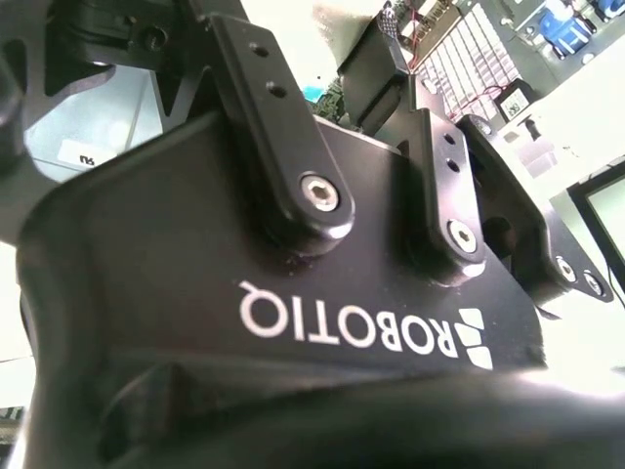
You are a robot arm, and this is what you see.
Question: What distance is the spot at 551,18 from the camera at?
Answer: About 7.2 inches

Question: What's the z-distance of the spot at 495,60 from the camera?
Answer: About 8.6 inches

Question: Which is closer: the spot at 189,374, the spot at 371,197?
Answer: The spot at 189,374

